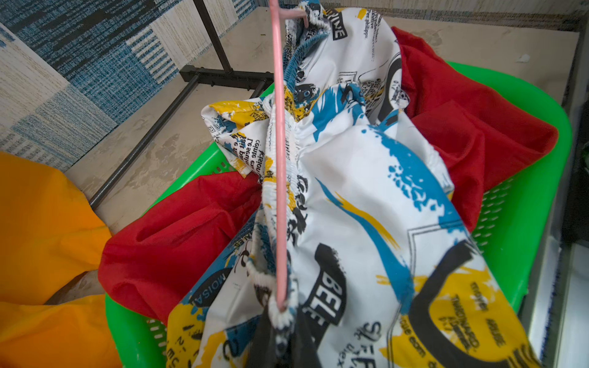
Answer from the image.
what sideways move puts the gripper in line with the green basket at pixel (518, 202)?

158mm to the right

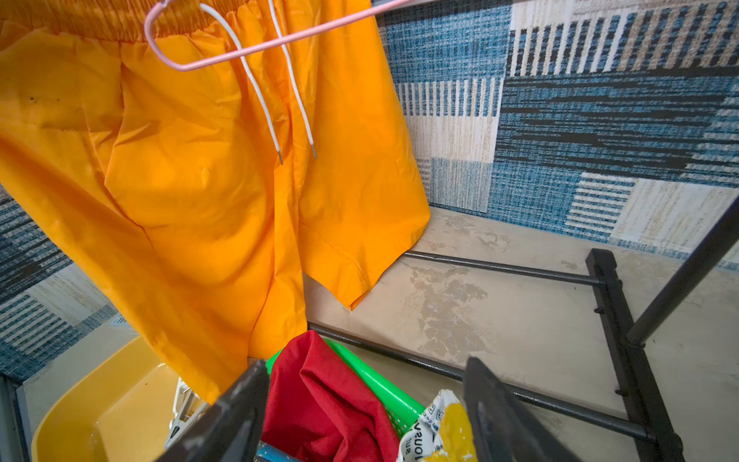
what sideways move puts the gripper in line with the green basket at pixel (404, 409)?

35mm to the right

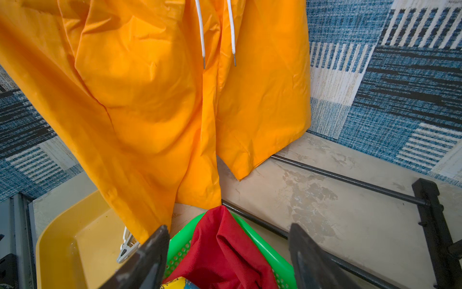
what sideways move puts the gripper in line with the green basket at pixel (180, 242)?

77mm to the left

